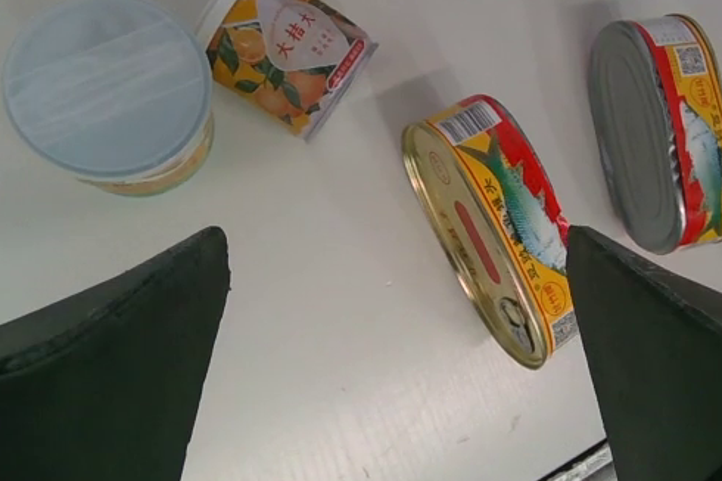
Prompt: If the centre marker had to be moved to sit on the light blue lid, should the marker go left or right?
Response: left

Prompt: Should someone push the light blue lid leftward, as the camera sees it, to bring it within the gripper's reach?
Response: no

